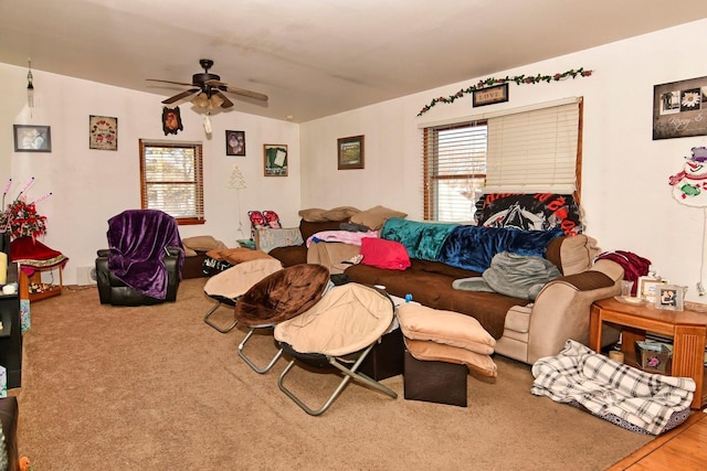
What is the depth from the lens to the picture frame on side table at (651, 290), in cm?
314.1
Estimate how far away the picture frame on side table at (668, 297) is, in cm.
294.1
